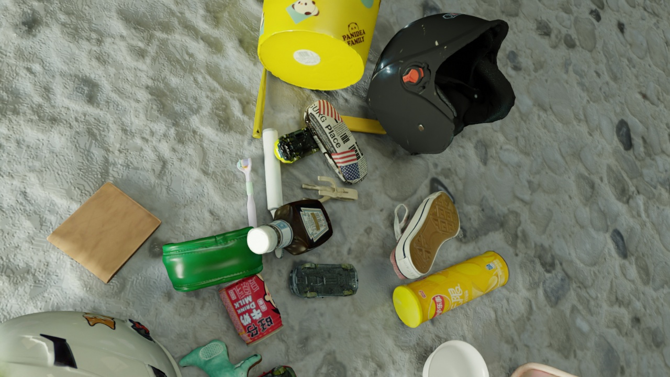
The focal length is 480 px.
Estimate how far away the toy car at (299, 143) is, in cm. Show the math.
Edges: (275, 154), (313, 137)
Physical size across the view ≈ 7.2 cm
Size in the image = √((313 − 275)² + (154 − 137)²) = 42 px
Depth = focal length × physical size ÷ size in the image = 480 × 7.2 ÷ 42 = 82.3 cm
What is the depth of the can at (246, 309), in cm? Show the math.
Edges: (237, 280), (266, 337)
Physical size across the view ≈ 9.4 cm
Size in the image = √((266 − 237)² + (337 − 280)²) = 64 px
Depth = focal length × physical size ÷ size in the image = 480 × 9.4 ÷ 64 = 70.5 cm
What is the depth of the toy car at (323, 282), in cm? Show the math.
Edges: (288, 280), (358, 280)
Physical size across the view ≈ 11.2 cm
Size in the image = 358 − 288 = 70 px
Depth = focal length × physical size ÷ size in the image = 480 × 11.2 ÷ 70 = 76.8 cm
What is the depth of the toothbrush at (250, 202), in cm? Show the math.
Edges: (243, 158), (249, 226)
Physical size across the view ≈ 10.9 cm
Size in the image = √((249 − 243)² + (226 − 158)²) = 68 px
Depth = focal length × physical size ÷ size in the image = 480 × 10.9 ÷ 68 = 76.9 cm
